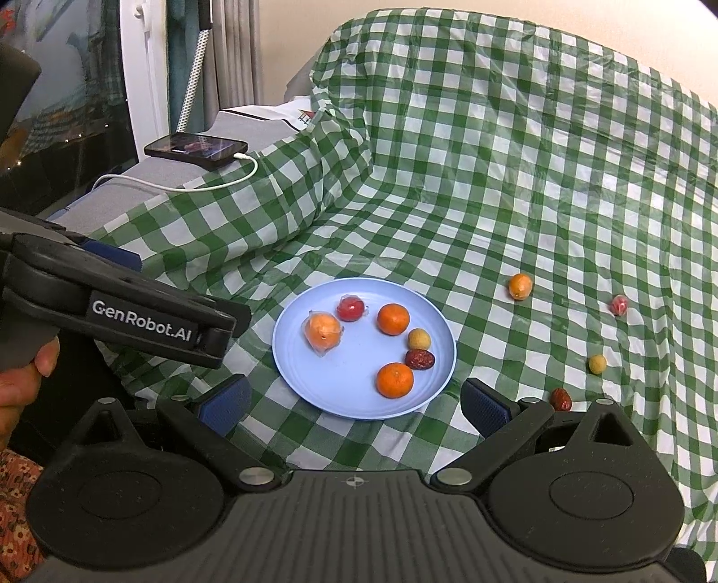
Along the viewing direction, how far away is the point at (x=534, y=243)? Use a full sentence. Answer: The camera depth at the point at (x=534, y=243) is 548 mm.
please estimate depth for the point at (x=553, y=78)
Use a full sentence. Answer: In this image, the depth of the point at (x=553, y=78) is roughly 470 mm.
Is the point at (x=448, y=172) or the point at (x=325, y=318) the nearer one? Use a full sentence. Answer: Of the point at (x=448, y=172) and the point at (x=325, y=318), the lower depth value goes to the point at (x=325, y=318).
Based on this photo, what's the distance between the point at (x=305, y=445) and the point at (x=496, y=404)? Use a full sentence. Answer: The segment joining the point at (x=305, y=445) and the point at (x=496, y=404) has a length of 233 mm.
Could you estimate how much farther the point at (x=609, y=351) is from the camera than the point at (x=496, y=404)? Use a full sentence. Answer: The point at (x=609, y=351) is more remote from the camera than the point at (x=496, y=404) by 268 mm.
Camera distance of the point at (x=305, y=445)? Use a full sentence. Answer: Seen from the camera, the point at (x=305, y=445) lies at a depth of 291 mm.
